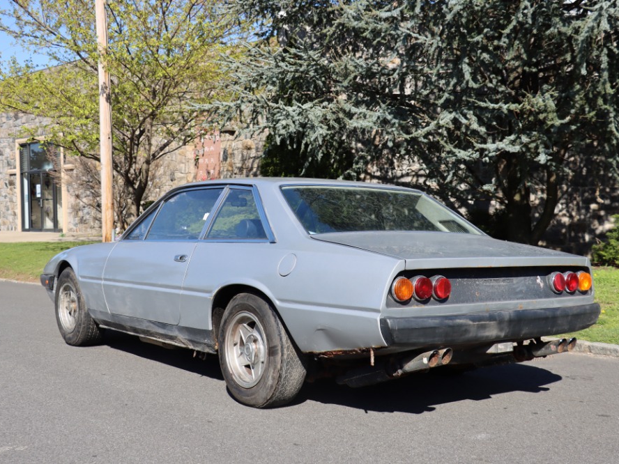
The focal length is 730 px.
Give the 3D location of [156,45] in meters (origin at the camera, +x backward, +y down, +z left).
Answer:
(-14.03, -3.56, 2.92)

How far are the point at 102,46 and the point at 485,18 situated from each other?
265 inches

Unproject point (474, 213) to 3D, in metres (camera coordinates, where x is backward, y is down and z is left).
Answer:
(-14.39, -0.36, -3.24)

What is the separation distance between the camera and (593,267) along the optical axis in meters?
12.6

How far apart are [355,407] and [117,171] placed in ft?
44.1

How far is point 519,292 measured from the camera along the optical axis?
4696mm

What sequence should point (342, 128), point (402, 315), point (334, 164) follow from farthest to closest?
1. point (334, 164)
2. point (342, 128)
3. point (402, 315)

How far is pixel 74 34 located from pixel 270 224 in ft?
35.3

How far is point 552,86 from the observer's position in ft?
36.3

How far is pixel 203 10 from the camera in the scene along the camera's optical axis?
15019 millimetres

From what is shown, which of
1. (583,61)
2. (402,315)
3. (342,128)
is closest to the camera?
(402,315)

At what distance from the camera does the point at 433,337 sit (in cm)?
419

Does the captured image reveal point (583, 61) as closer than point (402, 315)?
No

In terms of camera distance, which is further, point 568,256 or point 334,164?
point 334,164

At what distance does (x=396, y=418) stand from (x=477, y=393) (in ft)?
3.19

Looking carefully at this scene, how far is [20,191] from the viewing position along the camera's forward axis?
2943 cm

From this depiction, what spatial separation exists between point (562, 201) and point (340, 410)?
10.4m

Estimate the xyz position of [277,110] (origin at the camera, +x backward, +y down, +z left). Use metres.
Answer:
(-12.76, -2.11, 0.55)

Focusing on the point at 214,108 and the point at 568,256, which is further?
the point at 214,108

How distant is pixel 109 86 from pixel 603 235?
379 inches

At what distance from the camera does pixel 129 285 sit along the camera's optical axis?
6.11 metres

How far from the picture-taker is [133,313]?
6091mm

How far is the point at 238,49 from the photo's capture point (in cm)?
1497
